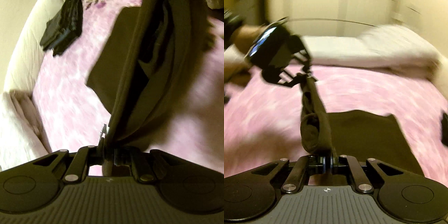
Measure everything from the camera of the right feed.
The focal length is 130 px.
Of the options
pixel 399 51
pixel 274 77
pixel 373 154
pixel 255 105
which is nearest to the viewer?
pixel 274 77

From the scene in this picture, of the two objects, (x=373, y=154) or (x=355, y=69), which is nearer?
(x=373, y=154)

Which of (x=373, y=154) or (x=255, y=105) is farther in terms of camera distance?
(x=255, y=105)

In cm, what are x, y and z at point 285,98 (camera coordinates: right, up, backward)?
(-21.7, 6.2, -51.9)

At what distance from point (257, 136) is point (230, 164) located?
0.454 feet

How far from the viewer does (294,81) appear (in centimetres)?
30.8

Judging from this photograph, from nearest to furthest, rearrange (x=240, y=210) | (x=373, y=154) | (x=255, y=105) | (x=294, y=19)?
(x=240, y=210)
(x=373, y=154)
(x=255, y=105)
(x=294, y=19)

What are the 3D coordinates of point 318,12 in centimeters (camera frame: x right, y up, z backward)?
(-23.5, 157.6, -151.8)

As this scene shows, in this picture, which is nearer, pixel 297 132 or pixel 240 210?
pixel 240 210

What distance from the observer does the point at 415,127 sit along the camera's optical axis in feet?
1.442

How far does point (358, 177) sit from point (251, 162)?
0.365 meters

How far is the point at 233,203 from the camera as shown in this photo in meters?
0.030

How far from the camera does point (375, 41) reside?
2.997 feet

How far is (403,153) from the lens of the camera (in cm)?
34.8

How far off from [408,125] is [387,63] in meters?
0.520

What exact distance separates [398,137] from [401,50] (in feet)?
2.182

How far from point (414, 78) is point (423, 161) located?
2.330ft

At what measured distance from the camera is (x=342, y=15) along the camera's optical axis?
61.63 inches

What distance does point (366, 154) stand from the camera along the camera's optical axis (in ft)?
1.129

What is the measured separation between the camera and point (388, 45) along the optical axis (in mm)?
792

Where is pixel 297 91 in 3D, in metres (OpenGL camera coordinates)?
(-0.178, 0.097, -0.558)

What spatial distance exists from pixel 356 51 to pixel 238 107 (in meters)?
0.772

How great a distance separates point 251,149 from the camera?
12.71 inches
